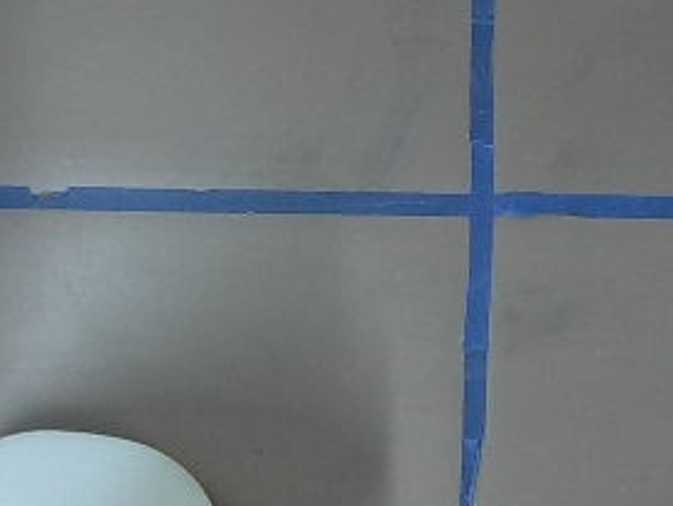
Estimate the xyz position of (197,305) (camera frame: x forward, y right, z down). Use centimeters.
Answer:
(49.5, -5.8, 2.2)

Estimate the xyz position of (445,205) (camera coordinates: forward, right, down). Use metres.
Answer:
(0.475, 0.046, -0.020)

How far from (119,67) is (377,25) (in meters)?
0.109

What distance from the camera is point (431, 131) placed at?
1.547 feet

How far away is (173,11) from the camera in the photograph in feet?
1.563

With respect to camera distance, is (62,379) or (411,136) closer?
(411,136)

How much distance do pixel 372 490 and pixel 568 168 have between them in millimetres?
163

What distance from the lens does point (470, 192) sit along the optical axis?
0.474 m

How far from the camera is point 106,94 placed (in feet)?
1.592

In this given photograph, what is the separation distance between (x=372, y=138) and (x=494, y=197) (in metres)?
0.057

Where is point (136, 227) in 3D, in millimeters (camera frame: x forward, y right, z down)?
(493, -84, -11)

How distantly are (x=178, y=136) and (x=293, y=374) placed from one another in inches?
4.41

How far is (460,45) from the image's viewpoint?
464mm

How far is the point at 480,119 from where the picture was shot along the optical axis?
1.536ft

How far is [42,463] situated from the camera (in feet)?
1.485

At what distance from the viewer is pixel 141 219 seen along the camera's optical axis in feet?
1.614

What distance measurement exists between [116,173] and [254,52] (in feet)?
0.253

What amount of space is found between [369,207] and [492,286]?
0.202 ft

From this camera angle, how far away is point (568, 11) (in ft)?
1.499
